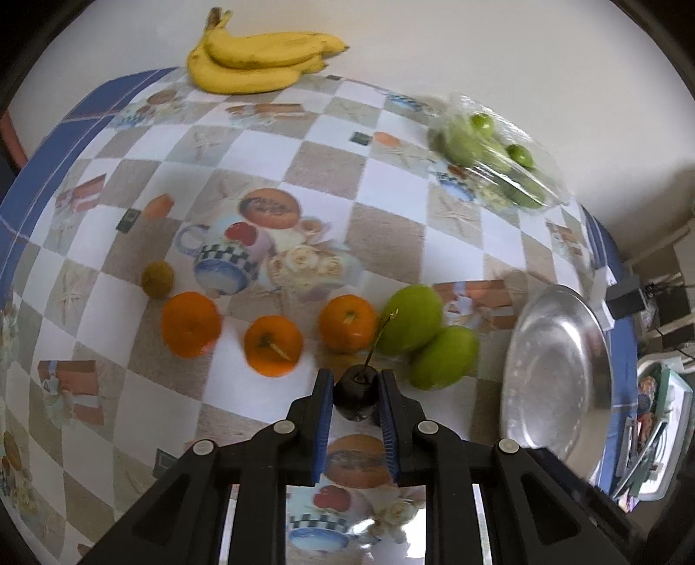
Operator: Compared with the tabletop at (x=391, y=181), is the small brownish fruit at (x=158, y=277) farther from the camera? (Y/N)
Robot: N.
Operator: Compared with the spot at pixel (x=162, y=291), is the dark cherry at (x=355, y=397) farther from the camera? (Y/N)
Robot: N.
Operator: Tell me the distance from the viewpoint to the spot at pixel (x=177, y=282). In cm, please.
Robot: 16.7 cm or so.
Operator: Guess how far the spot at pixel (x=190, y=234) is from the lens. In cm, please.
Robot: 17.8 cm from the camera.
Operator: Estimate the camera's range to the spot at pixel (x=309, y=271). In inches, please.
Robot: Around 7.6 in.
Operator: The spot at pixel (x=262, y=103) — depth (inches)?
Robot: 9.5 in or so.
